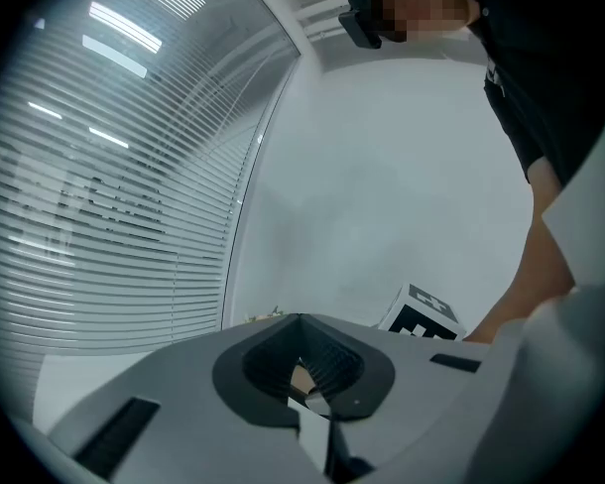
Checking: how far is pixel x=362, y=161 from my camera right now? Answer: 0.616 metres
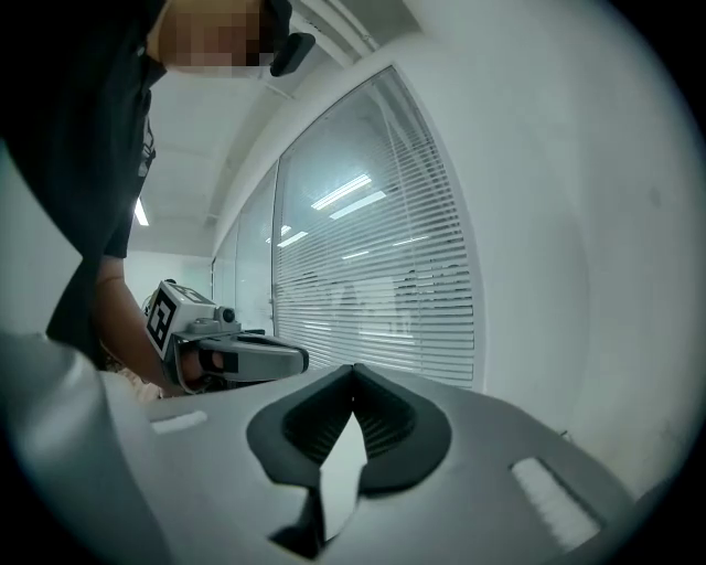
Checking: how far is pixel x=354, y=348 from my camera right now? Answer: 0.625 metres
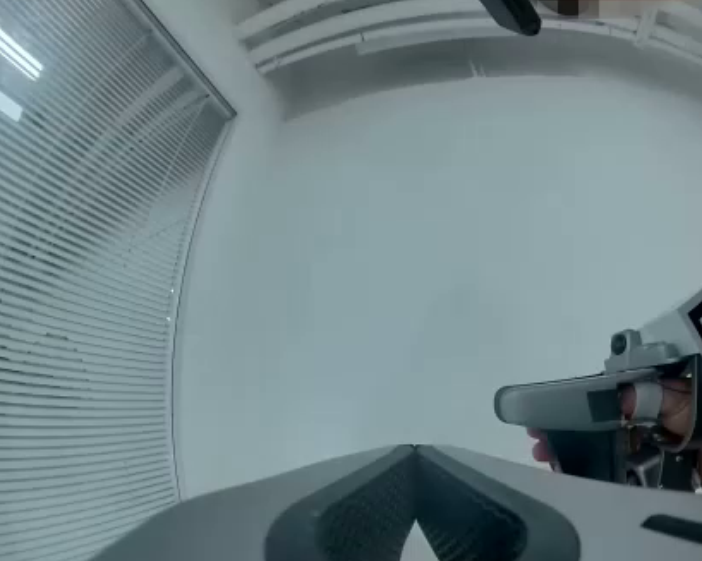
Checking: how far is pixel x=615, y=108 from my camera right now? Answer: 0.741 metres
